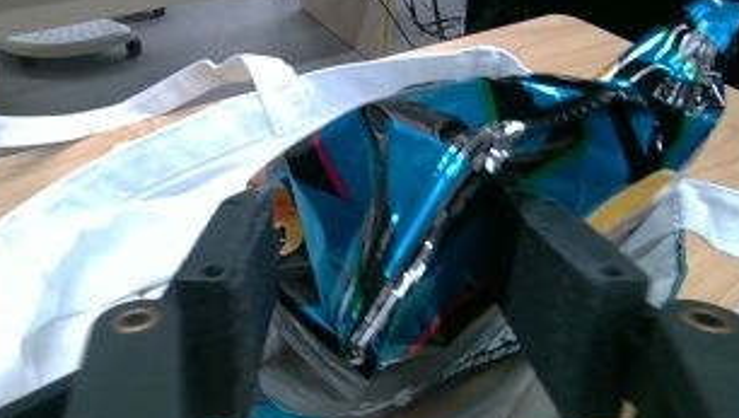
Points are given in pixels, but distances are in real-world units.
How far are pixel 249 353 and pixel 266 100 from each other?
9.05 inches

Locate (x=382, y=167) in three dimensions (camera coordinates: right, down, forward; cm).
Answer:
(0.2, -0.7, 9.4)

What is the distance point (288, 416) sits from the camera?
6.96 inches

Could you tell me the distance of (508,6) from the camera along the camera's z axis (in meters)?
1.371

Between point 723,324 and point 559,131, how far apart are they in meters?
0.039

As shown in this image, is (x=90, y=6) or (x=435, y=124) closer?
(x=435, y=124)

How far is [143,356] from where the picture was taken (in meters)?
0.059

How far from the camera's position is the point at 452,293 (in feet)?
0.313

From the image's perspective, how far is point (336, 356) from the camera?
125 mm

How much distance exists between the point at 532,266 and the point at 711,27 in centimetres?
11.2

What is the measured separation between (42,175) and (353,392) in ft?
1.088

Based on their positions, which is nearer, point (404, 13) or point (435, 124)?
point (435, 124)

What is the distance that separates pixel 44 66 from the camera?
1565 millimetres

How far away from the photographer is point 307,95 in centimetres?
29.5

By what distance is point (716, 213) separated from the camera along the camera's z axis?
200mm

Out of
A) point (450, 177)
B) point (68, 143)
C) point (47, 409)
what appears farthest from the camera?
point (68, 143)

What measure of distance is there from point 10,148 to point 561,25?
547 millimetres

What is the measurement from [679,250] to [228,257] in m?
0.170

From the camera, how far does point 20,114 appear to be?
4.519 feet

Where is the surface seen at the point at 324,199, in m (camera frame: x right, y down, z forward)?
(-0.009, -0.002, 0.107)

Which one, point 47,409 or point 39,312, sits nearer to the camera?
point 47,409

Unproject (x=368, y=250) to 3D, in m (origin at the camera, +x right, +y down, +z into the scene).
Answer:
(0.000, 0.007, 0.094)

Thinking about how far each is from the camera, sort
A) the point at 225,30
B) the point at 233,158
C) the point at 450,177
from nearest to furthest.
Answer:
the point at 450,177, the point at 233,158, the point at 225,30
